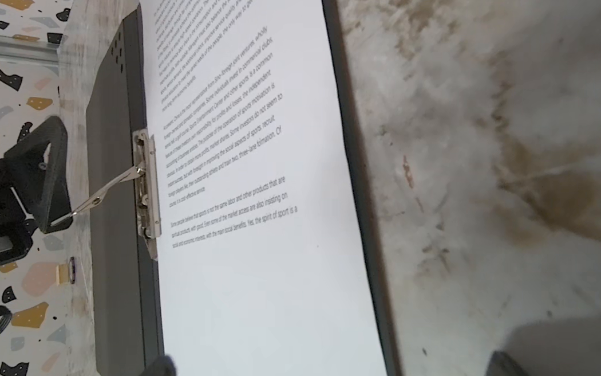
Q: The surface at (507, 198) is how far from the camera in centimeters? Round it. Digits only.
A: 9
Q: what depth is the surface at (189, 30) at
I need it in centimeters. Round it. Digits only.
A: 24
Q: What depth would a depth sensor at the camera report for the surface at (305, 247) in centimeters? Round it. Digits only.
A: 16
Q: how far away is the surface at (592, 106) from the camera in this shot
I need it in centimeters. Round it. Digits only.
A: 7
